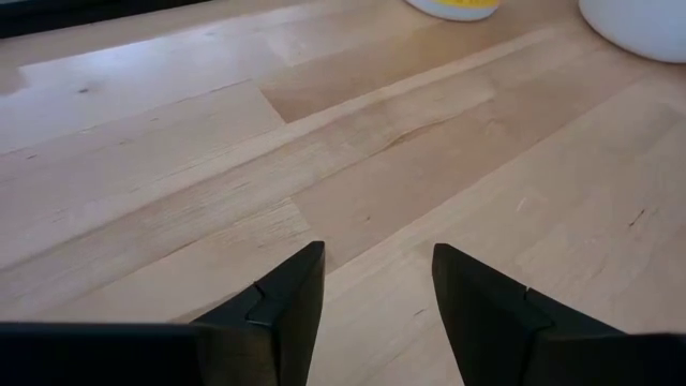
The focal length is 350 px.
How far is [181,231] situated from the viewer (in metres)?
0.16

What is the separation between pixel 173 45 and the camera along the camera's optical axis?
0.23m

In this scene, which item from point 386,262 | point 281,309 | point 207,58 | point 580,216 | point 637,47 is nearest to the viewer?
point 281,309

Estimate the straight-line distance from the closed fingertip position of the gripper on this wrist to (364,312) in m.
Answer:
0.05

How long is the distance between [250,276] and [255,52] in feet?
0.52

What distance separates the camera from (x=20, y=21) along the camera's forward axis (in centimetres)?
21.1

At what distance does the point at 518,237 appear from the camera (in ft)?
0.61

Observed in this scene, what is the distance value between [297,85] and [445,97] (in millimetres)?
102

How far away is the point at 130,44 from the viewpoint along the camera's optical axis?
0.22 meters

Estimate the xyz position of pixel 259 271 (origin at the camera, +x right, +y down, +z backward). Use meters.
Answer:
(-0.038, 0.034, -0.154)

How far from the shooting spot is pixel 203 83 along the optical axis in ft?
0.70

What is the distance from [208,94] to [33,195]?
3.92 inches

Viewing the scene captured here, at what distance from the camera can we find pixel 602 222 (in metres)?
0.20

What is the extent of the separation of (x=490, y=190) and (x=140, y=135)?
7.75 inches

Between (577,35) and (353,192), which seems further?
(577,35)

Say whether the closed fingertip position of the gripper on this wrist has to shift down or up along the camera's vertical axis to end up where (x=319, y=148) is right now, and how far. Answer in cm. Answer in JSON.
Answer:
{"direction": "up", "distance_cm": 4.6}

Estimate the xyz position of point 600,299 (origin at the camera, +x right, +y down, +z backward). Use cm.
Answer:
(12.9, 5.2, -17.4)

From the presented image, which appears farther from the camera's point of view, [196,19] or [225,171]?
[196,19]

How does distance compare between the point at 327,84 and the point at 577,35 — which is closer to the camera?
the point at 327,84

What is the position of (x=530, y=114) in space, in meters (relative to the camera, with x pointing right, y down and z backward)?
(0.132, -0.059, -0.247)

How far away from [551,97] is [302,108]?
191mm

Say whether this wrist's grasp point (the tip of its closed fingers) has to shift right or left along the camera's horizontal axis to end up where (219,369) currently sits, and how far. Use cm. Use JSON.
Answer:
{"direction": "left", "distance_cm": 2.4}

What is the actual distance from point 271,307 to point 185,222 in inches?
4.54

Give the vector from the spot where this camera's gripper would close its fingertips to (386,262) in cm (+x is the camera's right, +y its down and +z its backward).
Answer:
(0.9, 1.2, -5.7)

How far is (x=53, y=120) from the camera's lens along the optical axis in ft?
0.59

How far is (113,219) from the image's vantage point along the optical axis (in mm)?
157

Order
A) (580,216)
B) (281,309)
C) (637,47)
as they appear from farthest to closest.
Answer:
(637,47), (580,216), (281,309)
